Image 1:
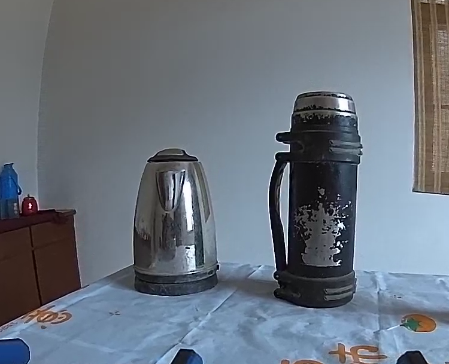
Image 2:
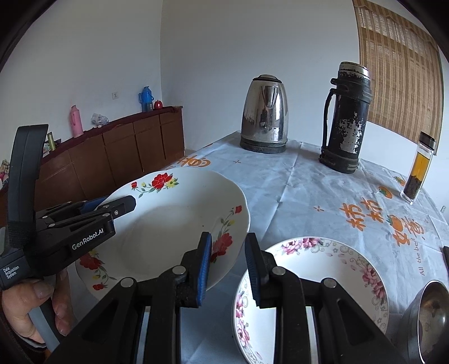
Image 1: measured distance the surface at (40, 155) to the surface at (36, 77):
0.63 metres
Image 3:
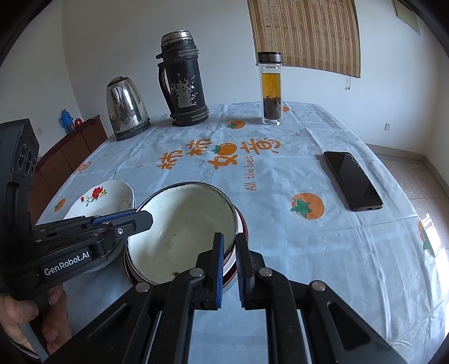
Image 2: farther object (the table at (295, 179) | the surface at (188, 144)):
the surface at (188, 144)
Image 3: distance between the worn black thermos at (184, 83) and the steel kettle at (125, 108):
0.25 metres
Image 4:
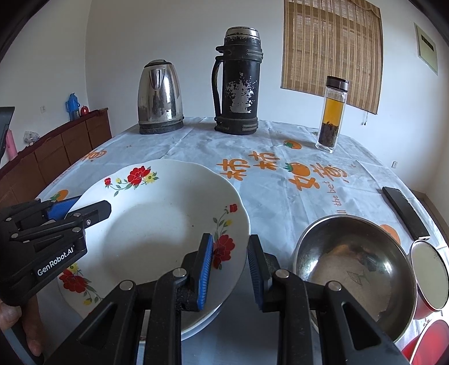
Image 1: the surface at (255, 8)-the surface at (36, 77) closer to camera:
the surface at (255, 8)
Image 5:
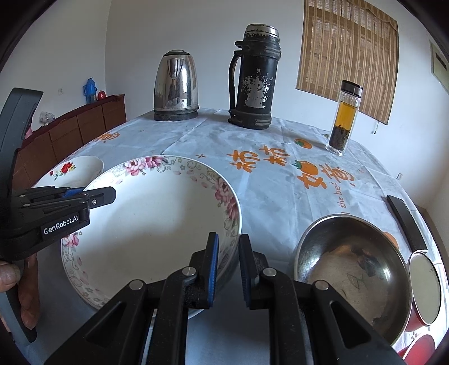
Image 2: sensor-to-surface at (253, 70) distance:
1.47 metres
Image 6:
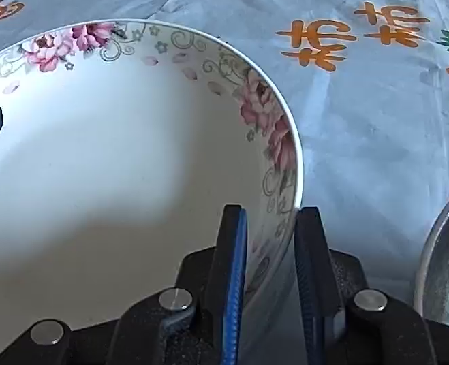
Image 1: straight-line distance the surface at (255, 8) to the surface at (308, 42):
0.38 metres
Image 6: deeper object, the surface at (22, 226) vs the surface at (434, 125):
the surface at (434, 125)
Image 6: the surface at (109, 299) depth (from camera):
0.14 metres
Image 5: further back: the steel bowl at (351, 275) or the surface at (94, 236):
the surface at (94, 236)
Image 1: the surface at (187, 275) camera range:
0.62 metres
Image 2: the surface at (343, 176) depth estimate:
0.41 metres
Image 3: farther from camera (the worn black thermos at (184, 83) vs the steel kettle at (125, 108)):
the steel kettle
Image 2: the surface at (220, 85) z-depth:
1.73 metres
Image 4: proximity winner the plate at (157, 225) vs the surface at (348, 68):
the plate at (157, 225)
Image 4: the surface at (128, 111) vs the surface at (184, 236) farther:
the surface at (128, 111)
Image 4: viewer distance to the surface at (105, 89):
1.71 metres
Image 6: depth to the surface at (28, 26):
0.39 metres
